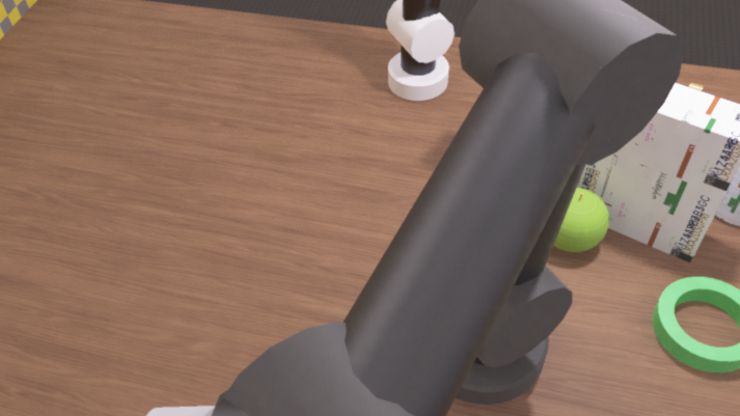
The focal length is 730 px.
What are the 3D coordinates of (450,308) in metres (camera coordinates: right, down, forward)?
(0.047, 0.058, 0.426)

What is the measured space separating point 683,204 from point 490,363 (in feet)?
1.021

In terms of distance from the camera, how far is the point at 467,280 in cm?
43.4

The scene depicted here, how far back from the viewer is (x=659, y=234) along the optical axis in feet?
2.911

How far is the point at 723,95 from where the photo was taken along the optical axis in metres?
1.087

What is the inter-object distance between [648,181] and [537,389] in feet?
0.882

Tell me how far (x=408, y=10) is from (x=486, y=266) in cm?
64.7

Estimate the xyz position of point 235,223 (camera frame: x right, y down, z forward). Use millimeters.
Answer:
(-176, 20, 948)

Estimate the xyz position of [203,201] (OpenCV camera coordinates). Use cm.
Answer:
(-22.3, -0.8, 97.5)

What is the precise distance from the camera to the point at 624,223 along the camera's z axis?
908mm

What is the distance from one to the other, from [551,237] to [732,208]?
39.0cm

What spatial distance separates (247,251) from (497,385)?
1.159ft

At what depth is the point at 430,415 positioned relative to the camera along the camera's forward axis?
16.21 inches

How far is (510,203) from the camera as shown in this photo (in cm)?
45.6

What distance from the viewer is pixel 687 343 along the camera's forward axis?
78.9 centimetres

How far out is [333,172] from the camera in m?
1.005

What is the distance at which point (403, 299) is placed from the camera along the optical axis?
426 mm
